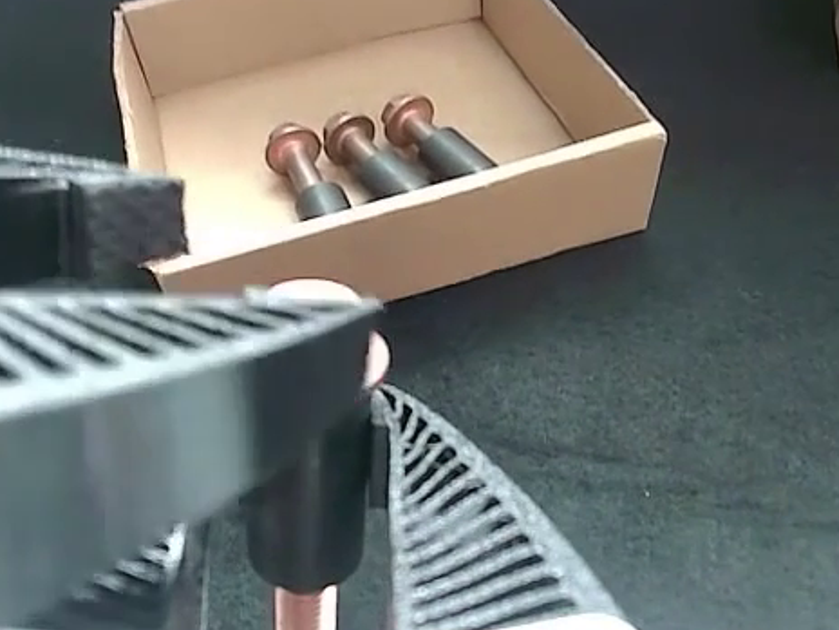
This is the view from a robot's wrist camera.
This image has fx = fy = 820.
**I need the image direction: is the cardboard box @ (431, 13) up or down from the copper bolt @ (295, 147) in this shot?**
up

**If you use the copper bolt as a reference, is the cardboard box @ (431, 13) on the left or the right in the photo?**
right

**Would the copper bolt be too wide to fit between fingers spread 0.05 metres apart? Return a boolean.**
false

